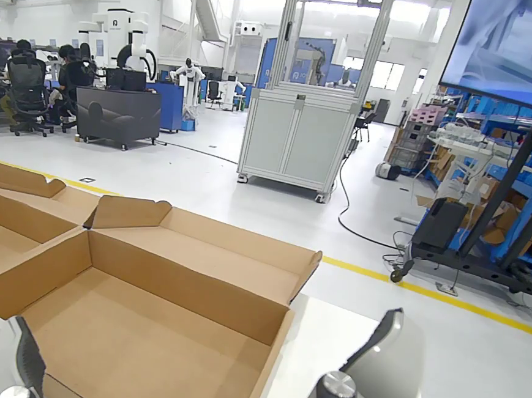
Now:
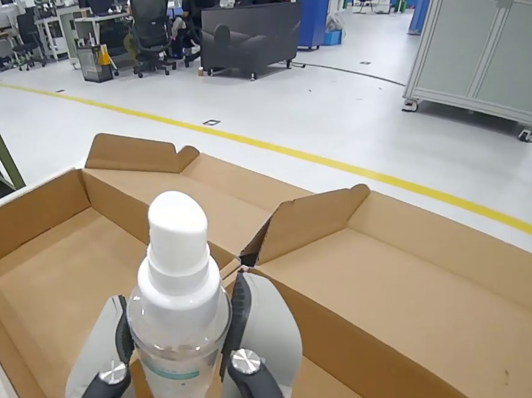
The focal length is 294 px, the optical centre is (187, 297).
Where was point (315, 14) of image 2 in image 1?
[173, 105]
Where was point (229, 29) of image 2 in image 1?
[101, 106]
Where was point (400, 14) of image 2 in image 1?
[240, 112]
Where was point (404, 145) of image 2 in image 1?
[240, 205]
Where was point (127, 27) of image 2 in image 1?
[4, 90]
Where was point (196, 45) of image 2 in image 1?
[72, 115]
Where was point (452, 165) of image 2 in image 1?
[272, 219]
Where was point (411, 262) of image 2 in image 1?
[192, 240]
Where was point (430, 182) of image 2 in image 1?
[257, 230]
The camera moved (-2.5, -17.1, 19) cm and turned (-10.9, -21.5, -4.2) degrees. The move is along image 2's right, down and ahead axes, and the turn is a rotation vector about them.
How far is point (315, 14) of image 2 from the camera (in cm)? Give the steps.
In image 1: (173, 105)
Lens distortion: too large to triangulate
Estimated depth ≈ 324.7 cm
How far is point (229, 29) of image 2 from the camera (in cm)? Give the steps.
In image 1: (101, 106)
Lens distortion: too large to triangulate
Estimated depth ≈ 272.1 cm
